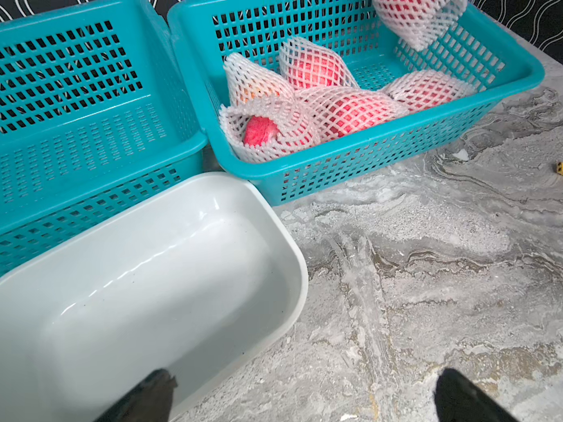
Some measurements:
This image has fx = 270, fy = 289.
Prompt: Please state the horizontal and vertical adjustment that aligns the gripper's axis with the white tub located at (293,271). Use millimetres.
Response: Left: 11 millimetres / down: 45 millimetres

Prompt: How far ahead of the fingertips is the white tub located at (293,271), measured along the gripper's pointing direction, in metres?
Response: 0.131 metres

